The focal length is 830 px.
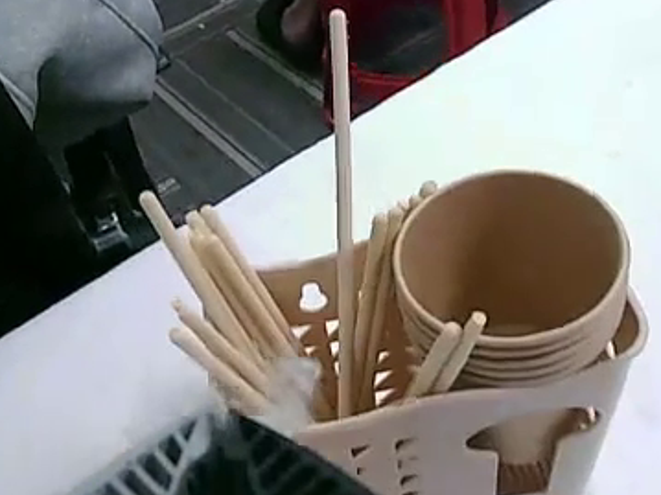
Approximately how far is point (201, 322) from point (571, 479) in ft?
0.560

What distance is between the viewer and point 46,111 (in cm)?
72.8

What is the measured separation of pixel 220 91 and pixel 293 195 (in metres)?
1.168

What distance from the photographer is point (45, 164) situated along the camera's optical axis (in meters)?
0.610

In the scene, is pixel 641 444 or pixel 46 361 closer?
pixel 641 444

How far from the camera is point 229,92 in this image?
5.474ft

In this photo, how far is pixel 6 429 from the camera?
0.476 metres

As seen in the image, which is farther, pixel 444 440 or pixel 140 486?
pixel 444 440

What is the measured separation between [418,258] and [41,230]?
17.45 inches

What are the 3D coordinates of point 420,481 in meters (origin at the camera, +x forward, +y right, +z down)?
(0.316, 0.034, 0.088)

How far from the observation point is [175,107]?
1660 millimetres

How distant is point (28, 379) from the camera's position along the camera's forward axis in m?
0.498

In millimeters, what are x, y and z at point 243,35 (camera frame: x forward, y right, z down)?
(1799, -187, -457)

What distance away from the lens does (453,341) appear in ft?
0.845

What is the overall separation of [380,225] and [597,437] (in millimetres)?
118

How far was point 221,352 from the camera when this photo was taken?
29.5cm

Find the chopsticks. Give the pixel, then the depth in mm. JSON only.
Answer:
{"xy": [234, 297], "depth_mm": 309}

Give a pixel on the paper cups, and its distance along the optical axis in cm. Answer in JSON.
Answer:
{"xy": [518, 260], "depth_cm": 32.2}

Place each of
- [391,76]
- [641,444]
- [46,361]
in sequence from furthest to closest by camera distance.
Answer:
[391,76], [46,361], [641,444]

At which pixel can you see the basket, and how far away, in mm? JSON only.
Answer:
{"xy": [490, 455], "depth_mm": 315}
